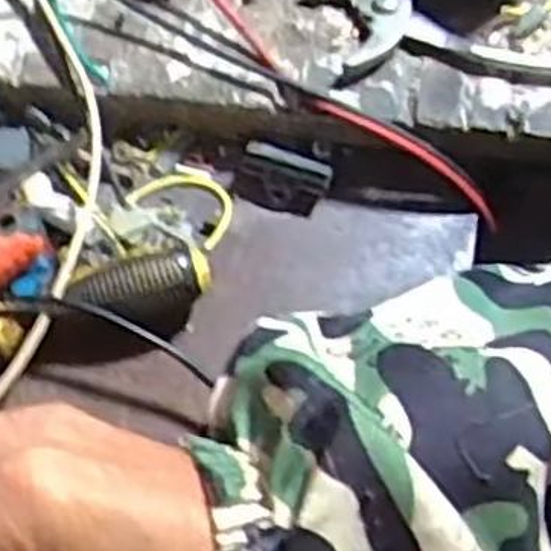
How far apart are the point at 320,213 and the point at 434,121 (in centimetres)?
6.0

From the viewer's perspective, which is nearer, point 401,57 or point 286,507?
point 286,507

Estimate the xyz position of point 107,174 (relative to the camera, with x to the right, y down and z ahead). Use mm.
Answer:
(-73, -44, 398)

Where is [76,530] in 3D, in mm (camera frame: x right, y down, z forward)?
(-49, 63, 231)

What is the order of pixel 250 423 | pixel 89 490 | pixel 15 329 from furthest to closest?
pixel 15 329
pixel 250 423
pixel 89 490

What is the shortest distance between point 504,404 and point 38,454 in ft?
0.437

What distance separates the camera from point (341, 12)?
40.3cm

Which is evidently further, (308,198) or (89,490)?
(308,198)

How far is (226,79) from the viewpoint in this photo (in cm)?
38.8

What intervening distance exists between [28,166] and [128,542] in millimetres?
202

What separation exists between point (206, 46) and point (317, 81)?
0.049m

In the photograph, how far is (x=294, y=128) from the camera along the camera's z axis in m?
0.397

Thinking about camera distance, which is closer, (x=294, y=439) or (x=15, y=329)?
(x=294, y=439)

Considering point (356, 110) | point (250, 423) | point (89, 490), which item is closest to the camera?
point (89, 490)

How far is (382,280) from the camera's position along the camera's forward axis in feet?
1.271

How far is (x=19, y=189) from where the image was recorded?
39.1 cm

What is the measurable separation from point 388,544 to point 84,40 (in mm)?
253

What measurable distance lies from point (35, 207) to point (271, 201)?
0.325ft

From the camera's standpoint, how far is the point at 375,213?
400 mm

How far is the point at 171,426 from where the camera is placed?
355mm

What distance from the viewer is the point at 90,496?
9.28 inches

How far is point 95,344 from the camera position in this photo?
1.201 ft

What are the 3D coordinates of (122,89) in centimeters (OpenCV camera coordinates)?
(-6.4, -7.8, 38.6)
